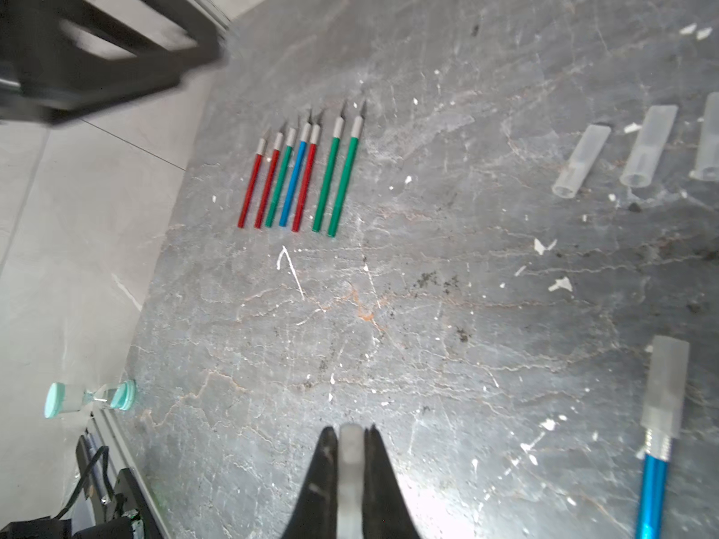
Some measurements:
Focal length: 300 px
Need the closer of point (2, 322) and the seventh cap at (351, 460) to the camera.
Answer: seventh cap at (351, 460)
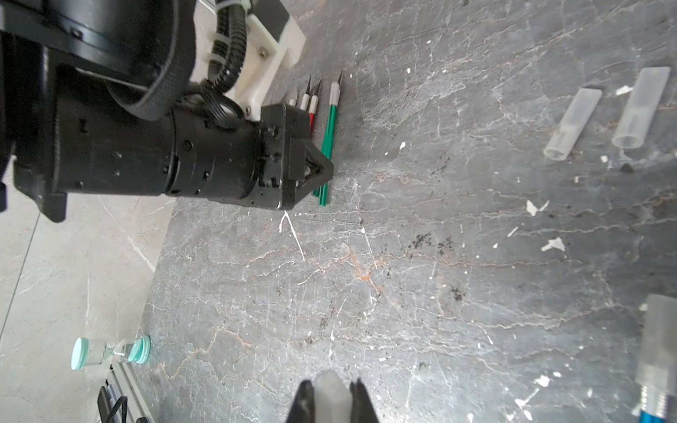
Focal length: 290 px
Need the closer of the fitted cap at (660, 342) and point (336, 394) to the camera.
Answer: point (336, 394)
